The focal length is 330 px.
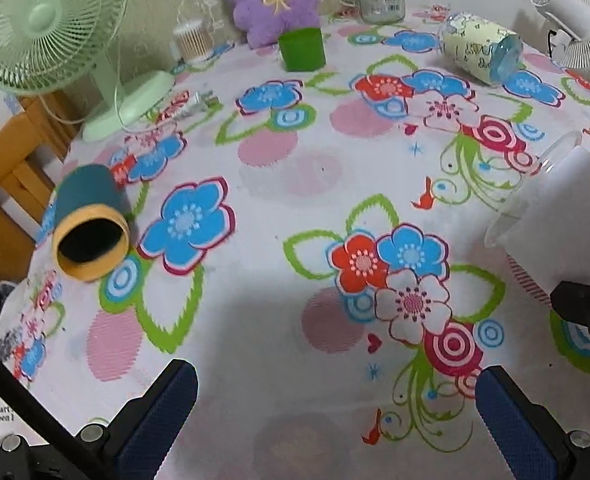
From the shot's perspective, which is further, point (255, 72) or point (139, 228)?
point (255, 72)

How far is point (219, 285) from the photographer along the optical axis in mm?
207

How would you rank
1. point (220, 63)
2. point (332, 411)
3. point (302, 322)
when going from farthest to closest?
point (220, 63) > point (302, 322) > point (332, 411)

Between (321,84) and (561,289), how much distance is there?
31.0 centimetres

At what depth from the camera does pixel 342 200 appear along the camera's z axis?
22.4 centimetres

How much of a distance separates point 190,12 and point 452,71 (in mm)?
448

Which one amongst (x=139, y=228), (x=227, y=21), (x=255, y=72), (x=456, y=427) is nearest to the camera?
(x=456, y=427)

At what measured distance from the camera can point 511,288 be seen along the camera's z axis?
156mm

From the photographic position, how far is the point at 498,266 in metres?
0.166

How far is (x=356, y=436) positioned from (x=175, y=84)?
0.521 m

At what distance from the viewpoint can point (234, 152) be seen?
0.956 ft

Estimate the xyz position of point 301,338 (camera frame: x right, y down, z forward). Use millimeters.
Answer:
(3, 52, 172)

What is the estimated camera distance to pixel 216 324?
191 mm

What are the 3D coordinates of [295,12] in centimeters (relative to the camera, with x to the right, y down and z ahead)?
(-1.1, -35.0, 42.6)

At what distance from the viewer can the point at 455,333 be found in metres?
0.152

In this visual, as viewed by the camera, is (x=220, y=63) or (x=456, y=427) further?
(x=220, y=63)

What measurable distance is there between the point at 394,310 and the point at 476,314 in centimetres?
4.5

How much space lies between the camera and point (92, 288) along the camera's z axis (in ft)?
0.786

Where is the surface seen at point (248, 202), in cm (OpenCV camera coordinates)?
(-3.5, -2.8, 24.5)

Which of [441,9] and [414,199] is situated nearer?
[414,199]

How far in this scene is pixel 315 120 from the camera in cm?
29.1

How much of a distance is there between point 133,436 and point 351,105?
304mm

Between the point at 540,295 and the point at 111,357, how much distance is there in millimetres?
275
